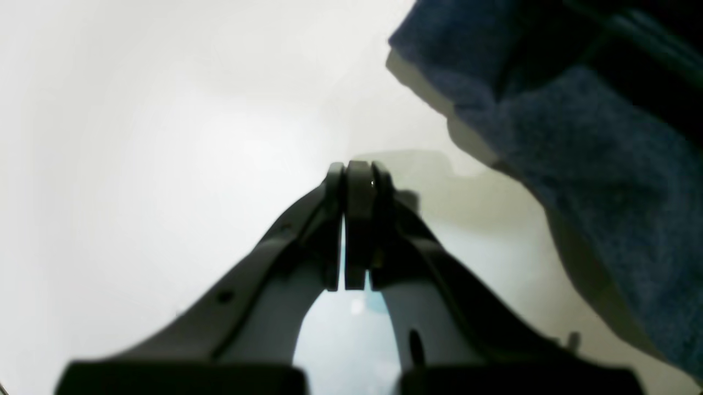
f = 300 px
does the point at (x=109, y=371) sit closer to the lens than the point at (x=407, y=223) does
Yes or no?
yes
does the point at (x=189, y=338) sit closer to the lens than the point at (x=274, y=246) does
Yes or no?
yes
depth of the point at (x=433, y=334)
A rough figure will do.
0.07 m
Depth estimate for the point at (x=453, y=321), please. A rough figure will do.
0.06 m
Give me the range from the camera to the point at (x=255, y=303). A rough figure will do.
0.06 m
